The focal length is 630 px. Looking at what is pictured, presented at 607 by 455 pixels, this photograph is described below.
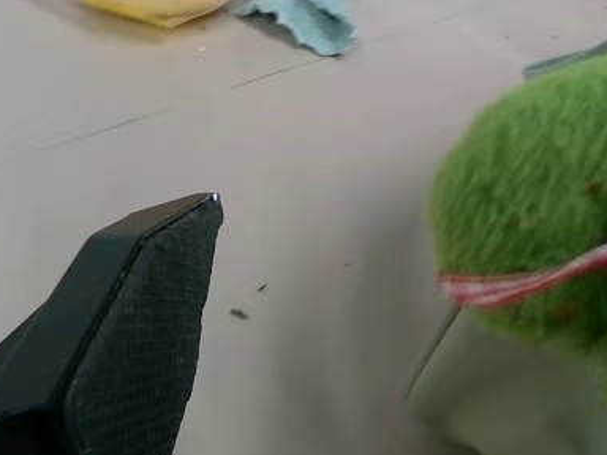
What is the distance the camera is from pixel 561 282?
3.44 inches

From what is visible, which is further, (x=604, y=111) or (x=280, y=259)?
(x=280, y=259)

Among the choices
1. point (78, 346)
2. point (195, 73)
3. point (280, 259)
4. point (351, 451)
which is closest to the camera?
point (78, 346)

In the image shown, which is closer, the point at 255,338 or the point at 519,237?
the point at 519,237

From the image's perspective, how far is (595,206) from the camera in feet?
0.271

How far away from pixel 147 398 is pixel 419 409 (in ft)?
0.356

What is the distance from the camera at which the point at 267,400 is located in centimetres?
19.1

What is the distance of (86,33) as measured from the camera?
0.324 m

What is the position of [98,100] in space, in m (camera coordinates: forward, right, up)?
(0.286, -0.090, 0.057)

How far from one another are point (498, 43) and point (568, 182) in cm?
34.9

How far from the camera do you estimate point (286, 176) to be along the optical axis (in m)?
0.266

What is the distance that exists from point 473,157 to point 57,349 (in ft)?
0.201

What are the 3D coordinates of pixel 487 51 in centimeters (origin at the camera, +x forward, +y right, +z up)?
(38.7, 11.9, 11.5)

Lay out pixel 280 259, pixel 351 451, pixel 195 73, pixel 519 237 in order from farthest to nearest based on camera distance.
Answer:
1. pixel 195 73
2. pixel 280 259
3. pixel 351 451
4. pixel 519 237

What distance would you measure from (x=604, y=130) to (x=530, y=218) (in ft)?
0.053

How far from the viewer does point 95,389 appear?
67 mm

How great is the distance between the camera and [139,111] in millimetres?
284

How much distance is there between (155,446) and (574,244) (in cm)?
6.1

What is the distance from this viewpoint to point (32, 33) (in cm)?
31.8

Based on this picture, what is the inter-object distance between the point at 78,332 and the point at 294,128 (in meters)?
0.232

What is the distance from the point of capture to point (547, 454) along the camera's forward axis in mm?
136

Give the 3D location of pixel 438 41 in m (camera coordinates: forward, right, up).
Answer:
(0.384, 0.086, 0.119)

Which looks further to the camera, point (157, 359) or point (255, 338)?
point (255, 338)
